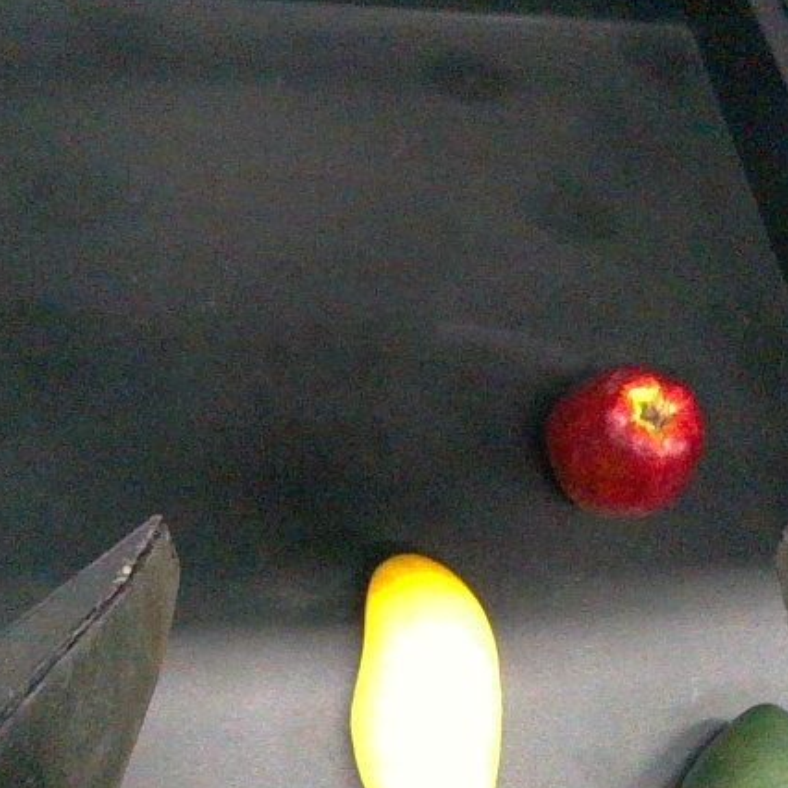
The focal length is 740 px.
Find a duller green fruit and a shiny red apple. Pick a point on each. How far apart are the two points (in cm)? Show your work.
Duller green fruit: at (755, 761), depth: about 30.3 cm
Shiny red apple: at (626, 443), depth: about 33.2 cm
Difference across the image: about 13.8 cm
Depth difference = 33.2 - 30.3 = 2.9 cm
Distance = sqrt(difference across the image^2 + depth difference^2) = sqrt(13.8^2 + 2.9^2) = 14.1 cm
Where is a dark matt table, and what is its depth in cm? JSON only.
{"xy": [276, 289], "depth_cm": 43.5}
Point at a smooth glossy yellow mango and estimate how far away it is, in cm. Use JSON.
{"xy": [426, 685], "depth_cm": 29.5}
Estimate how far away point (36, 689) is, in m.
0.068
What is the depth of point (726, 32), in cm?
54.8
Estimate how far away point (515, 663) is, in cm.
34.0
